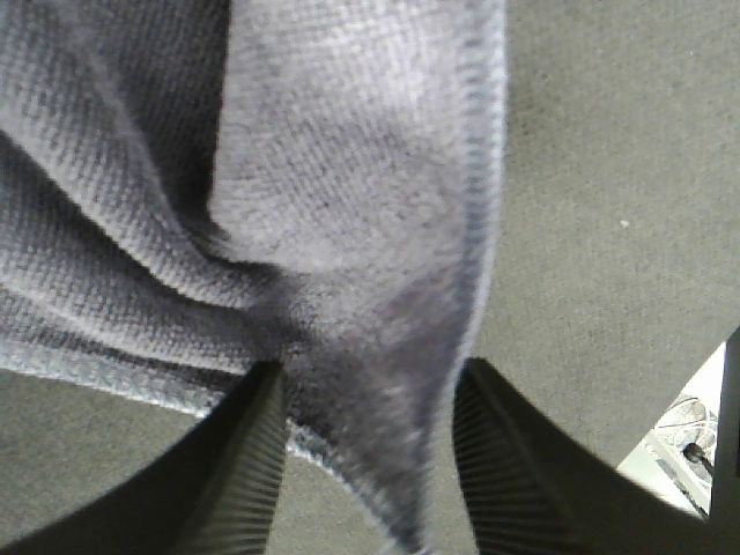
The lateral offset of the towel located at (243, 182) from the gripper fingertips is 2.2 centimetres to the left.
